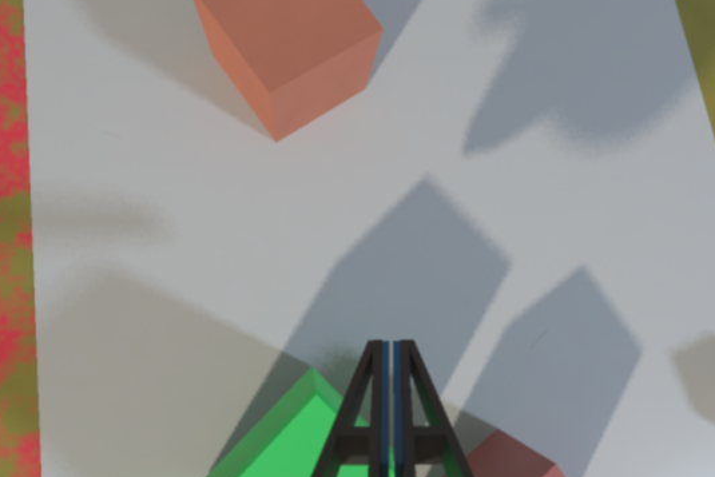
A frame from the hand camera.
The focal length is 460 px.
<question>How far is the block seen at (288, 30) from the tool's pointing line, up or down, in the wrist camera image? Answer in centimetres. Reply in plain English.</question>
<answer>In the gripper frame, the vertical correction needed to align with the block seen at (288, 30) is 7.4 centimetres up.</answer>
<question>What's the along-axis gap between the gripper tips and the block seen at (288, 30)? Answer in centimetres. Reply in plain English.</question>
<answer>Ignoring sideways offset, the block seen at (288, 30) is ahead of the fingertips along the tool axis by 6.4 centimetres.</answer>
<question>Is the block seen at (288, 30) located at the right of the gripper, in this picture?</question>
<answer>no</answer>
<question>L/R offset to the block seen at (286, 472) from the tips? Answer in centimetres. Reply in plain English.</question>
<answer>The left/right gap between the gripper fingers and the block seen at (286, 472) measures 2.7 centimetres left.</answer>
